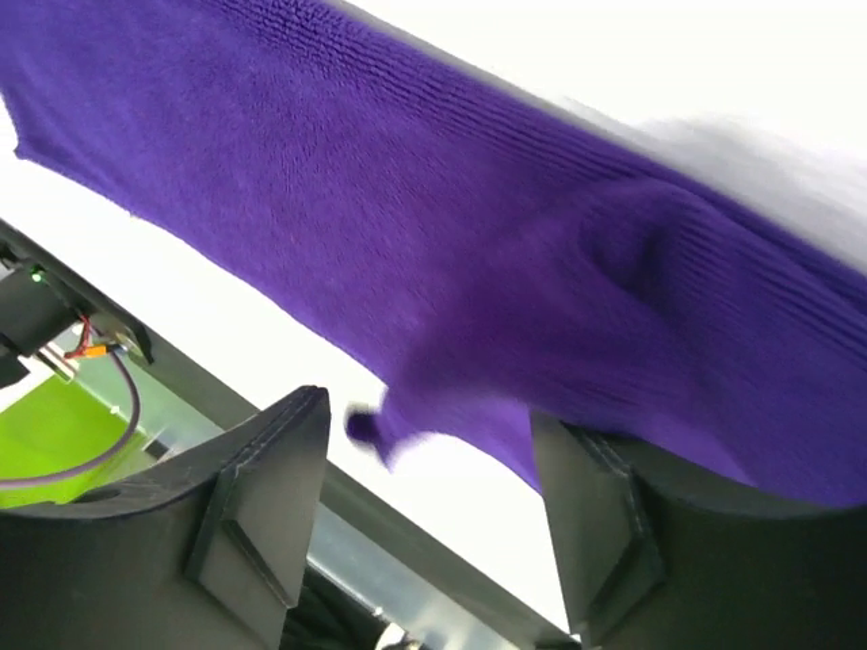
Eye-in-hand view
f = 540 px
Question: how far forward along the gripper's pointing direction is the purple towel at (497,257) relative to the finger tips
Answer: about 1.9 cm

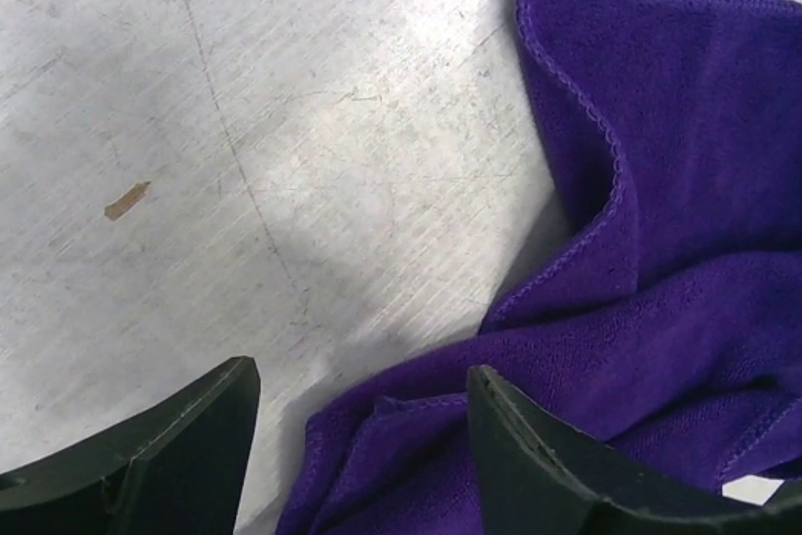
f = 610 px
Question: how far forward along the gripper's pointing direction is the purple towel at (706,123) relative to the finger tips
Answer: about 10.4 cm

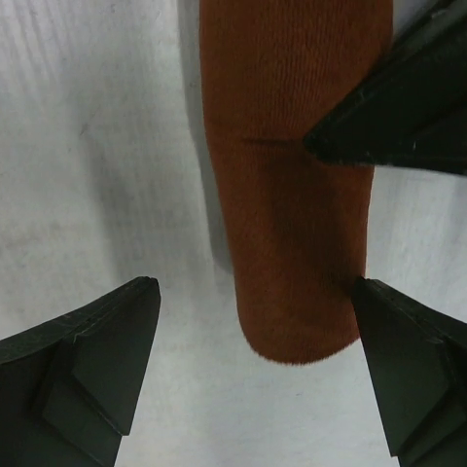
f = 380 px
Question: how far forward along the gripper's pointing direction is the orange-brown cloth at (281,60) relative to the finger tips
Answer: about 2.9 cm

